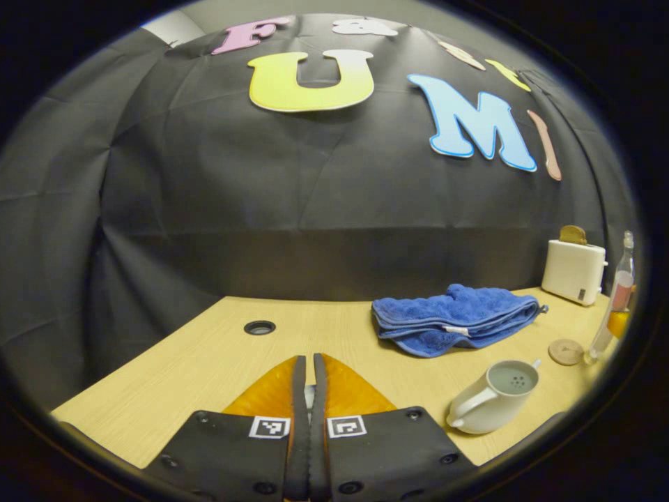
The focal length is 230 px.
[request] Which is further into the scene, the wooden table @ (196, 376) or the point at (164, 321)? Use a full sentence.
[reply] Comparing how far the wooden table @ (196, 376) and the point at (164, 321) are from the camera, the farther is the point at (164, 321).
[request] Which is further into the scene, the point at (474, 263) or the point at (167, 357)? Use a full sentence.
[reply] Comparing how far the point at (474, 263) and the point at (167, 357) are from the camera, the farther is the point at (474, 263).
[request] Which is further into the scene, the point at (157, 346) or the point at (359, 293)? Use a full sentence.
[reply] Comparing how far the point at (157, 346) and the point at (359, 293) are from the camera, the farther is the point at (359, 293).
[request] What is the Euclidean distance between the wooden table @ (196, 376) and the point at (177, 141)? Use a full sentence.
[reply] The point at (177, 141) lies at a distance from the wooden table @ (196, 376) of about 21 inches.
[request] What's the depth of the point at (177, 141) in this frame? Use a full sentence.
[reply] The point at (177, 141) is at a depth of 15 inches.
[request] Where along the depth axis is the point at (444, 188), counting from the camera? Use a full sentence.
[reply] The distance from the camera to the point at (444, 188) comes out to 18 inches.
